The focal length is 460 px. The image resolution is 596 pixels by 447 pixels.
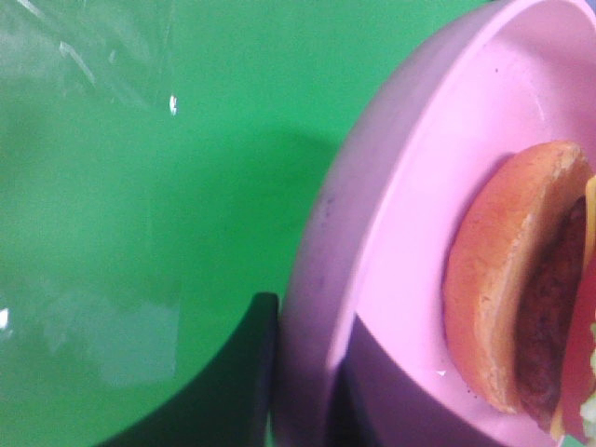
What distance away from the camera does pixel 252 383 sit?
7.7 cm

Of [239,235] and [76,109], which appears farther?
[239,235]

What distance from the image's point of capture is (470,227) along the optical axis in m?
0.150

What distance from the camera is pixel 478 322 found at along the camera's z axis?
14.1cm

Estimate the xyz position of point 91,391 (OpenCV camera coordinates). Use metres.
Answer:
(-0.101, 0.091, 0.230)

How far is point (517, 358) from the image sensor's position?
0.474 ft

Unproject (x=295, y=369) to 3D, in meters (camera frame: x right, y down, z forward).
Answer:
(-0.001, 0.031, 0.088)

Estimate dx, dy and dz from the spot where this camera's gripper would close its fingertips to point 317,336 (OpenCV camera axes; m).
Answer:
(0.003, -0.007, -0.036)

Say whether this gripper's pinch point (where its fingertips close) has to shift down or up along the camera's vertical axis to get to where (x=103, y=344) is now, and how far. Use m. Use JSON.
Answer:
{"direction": "down", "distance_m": 0.037}

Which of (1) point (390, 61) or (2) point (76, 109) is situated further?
(1) point (390, 61)

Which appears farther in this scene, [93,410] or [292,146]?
[292,146]

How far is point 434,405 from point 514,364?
87 millimetres

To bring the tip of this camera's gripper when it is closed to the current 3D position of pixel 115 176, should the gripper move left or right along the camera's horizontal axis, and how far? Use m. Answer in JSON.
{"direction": "left", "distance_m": 0.087}

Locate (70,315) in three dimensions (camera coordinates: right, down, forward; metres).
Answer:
(-0.106, 0.051, 0.218)

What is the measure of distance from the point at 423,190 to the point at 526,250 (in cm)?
3.5

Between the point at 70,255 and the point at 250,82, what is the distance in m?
0.129

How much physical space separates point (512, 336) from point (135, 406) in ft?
0.637

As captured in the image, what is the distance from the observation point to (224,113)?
0.254m

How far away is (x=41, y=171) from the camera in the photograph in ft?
0.660

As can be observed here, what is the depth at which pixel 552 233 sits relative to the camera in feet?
0.474

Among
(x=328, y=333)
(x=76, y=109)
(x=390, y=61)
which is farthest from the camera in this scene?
(x=390, y=61)

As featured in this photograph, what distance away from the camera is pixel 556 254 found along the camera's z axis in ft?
0.463

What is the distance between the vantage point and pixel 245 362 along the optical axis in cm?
8.3

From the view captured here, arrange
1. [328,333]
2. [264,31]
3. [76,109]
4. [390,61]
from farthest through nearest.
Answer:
[390,61] > [264,31] > [76,109] > [328,333]

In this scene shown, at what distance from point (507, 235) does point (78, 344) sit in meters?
0.194

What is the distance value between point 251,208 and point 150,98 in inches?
3.35

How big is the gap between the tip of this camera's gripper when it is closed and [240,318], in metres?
0.170
